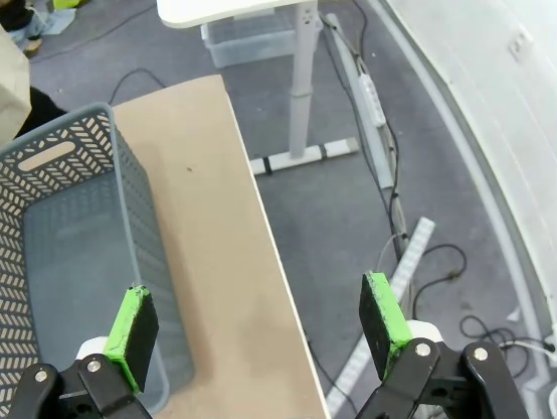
the spot at pixel 440,286 distance from viewpoint	4.1 feet
camera depth of the spot at pixel 374,382	3.8 feet
the spot at pixel 305,206 depth	4.5 feet
the spot at pixel 423,30 ↔ the spot at pixel 272,396 distance	5.5 feet
3D distance between the spot at pixel 164,262 and the spot at pixel 374,382	3.4 feet
depth of the spot at pixel 272,396	1.2 feet
lens-to-spot at pixel 423,30 distance	4.9 feet
the spot at pixel 164,262 distance to camera	1.3 feet
